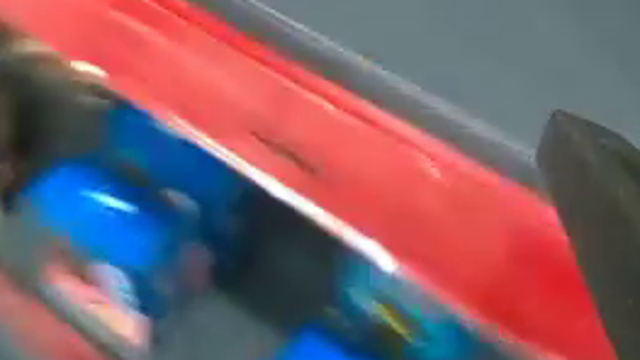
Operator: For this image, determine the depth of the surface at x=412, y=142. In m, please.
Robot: about 0.224 m
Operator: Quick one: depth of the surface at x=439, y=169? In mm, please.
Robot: about 223 mm
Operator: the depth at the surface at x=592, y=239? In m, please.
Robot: about 0.114 m
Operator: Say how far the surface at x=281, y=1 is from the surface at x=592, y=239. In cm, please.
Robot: about 14.2 cm
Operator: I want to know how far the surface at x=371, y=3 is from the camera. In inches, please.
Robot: about 9.3 in
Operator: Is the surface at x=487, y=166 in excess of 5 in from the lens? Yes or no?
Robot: yes
